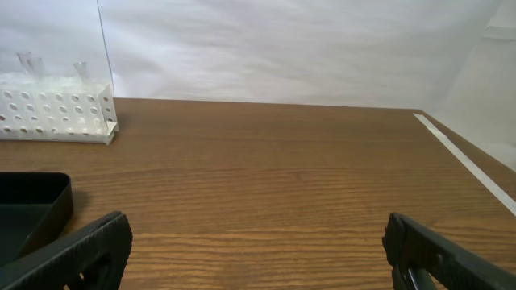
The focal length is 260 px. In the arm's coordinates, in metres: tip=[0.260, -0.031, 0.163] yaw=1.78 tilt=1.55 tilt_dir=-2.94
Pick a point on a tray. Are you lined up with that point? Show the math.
Tray: at (33, 200)
Where the gripper would land, going straight down: below the image
Error right in the image ~ -0.255 m
Error up in the image ~ 0.163 m
Image right, in the arm's axes = (cos(yaw), sin(yaw)) = (cos(1.78), sin(1.78)) = (-0.208, 0.978)
Image up, in the arm's axes = (-sin(yaw), cos(yaw)) = (-0.978, -0.208)
Move = error right * image right + error up * image up = -0.255 * (-0.208, 0.978) + 0.163 * (-0.978, -0.208) = (-0.106, -0.283) m
Target = tip + move = (0.260, -0.031) + (-0.106, -0.283) = (0.154, -0.314) m
Distance to move = sqrt((-0.106)**2 + (-0.283)**2) = 0.302 m
Lined up (within 0.02 m)? 0.302 >= 0.02, so no
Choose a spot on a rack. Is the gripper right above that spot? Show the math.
Rack: at (55, 113)
Where the gripper would land, going straight down: below the image
Error right in the image ~ -0.308 m
Error up in the image ~ 0.301 m
Image right, in the arm's axes = (cos(yaw), sin(yaw)) = (cos(1.78), sin(1.78)) = (-0.208, 0.978)
Image up, in the arm's axes = (-sin(yaw), cos(yaw)) = (-0.978, -0.208)
Move = error right * image right + error up * image up = -0.308 * (-0.208, 0.978) + 0.301 * (-0.978, -0.208) = (-0.230, -0.364) m
Target = tip + move = (0.260, -0.031) + (-0.230, -0.364) = (0.030, -0.395) m
Distance to move = sqrt((-0.230)**2 + (-0.364)**2) = 0.431 m
Lined up (within 0.02 m)? 0.431 >= 0.02, so no
